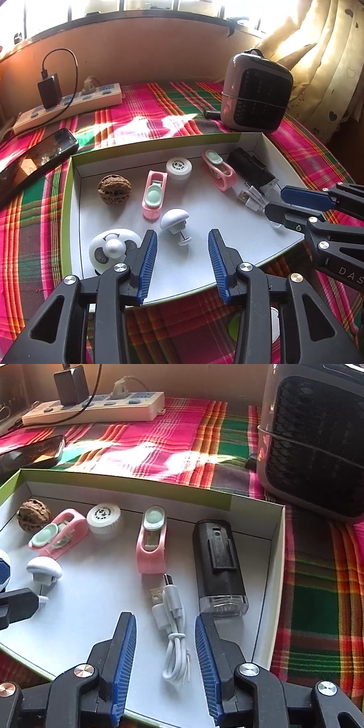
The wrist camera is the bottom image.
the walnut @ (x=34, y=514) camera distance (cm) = 19.3
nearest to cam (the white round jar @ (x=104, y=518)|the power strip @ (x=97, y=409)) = white round jar
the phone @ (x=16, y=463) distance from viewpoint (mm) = 286
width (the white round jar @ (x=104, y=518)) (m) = 0.027
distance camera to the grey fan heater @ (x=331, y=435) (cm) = 14.6
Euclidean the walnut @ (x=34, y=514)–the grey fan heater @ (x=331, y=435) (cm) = 23.6
